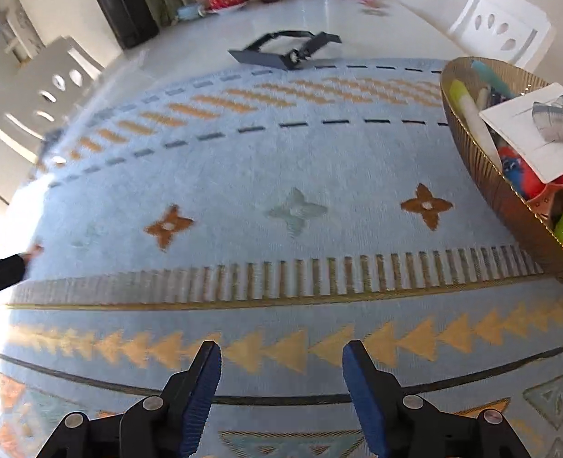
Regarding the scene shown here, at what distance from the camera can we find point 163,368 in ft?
0.507

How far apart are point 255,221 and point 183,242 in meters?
0.057

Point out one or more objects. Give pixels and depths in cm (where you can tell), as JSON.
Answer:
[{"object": "tray", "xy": [286, 51]}, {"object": "brown woven basket", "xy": [505, 206], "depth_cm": 12.7}]

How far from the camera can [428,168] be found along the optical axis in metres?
0.212

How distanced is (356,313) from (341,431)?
7.1cm

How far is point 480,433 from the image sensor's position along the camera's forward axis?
0.156ft

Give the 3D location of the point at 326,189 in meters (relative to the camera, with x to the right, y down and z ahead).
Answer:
(0.033, -0.030, 0.211)

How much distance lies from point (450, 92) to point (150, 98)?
368mm

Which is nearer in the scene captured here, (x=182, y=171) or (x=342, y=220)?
(x=342, y=220)

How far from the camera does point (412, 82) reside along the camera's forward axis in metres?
0.288

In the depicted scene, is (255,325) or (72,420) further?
(255,325)

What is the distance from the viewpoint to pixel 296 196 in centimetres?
21.0

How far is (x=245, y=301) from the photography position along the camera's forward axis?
0.566 ft

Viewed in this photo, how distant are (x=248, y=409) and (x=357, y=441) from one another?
6.6cm

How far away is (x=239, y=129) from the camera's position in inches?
10.42

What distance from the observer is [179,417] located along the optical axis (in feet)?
0.208

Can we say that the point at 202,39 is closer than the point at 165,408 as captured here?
No

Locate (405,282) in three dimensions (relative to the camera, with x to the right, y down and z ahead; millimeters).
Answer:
(79, 32, 165)
